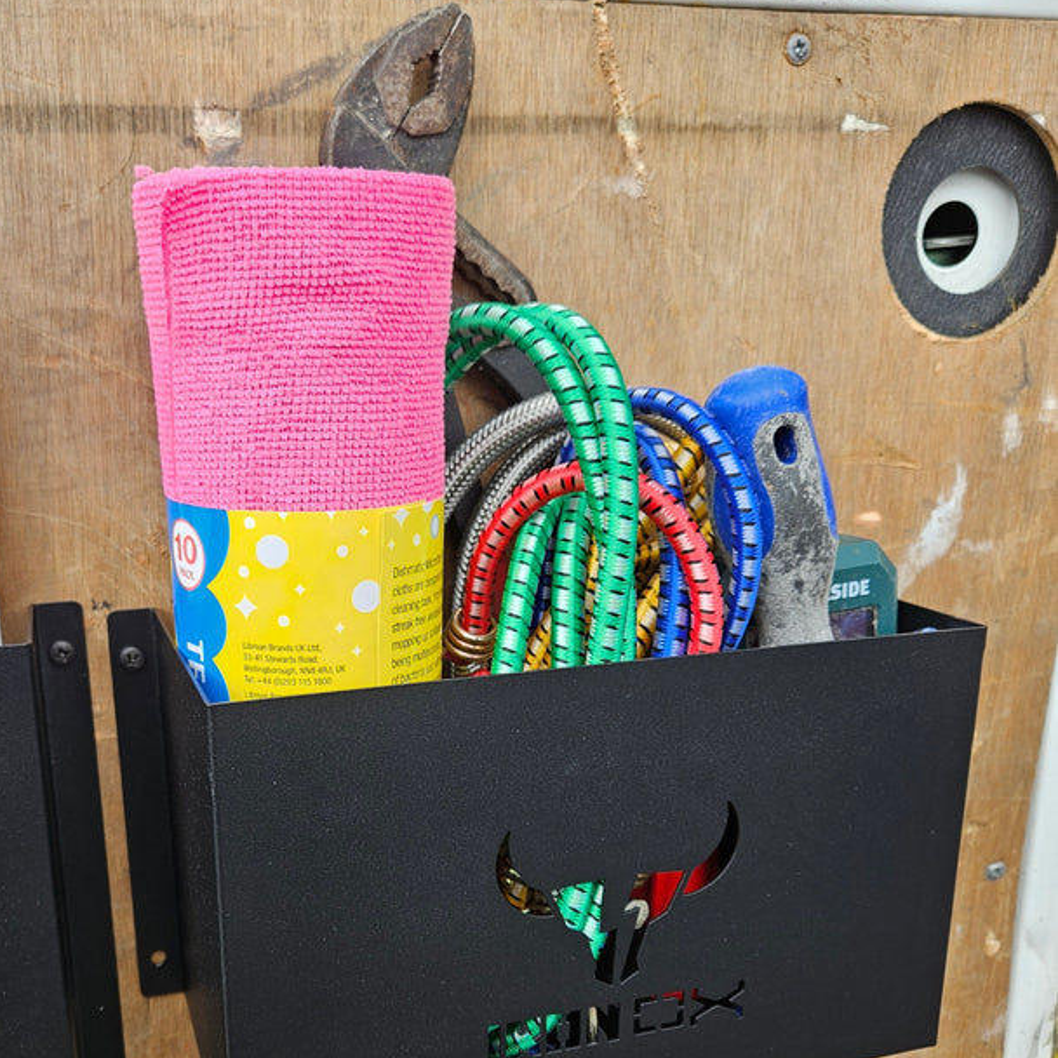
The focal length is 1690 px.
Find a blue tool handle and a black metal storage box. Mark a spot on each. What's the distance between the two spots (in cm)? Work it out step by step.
Blue tool handle: at (783, 502), depth ≈ 64.0 cm
Black metal storage box: at (578, 792), depth ≈ 62.4 cm
Offset in the image plane ≈ 13.4 cm
Depth offset = 64.0 − 62.4 = 1.6 cm
Straight-line distance = √(offset in the image plane² + depth offset²) = √(13.4² + 1.6²) = 13.5 cm
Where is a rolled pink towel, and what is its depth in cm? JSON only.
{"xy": [300, 418], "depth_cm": 58.8}
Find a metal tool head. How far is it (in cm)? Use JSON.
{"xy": [406, 98], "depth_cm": 70.2}
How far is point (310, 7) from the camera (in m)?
0.693
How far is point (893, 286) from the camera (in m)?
0.809
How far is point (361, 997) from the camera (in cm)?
62.7
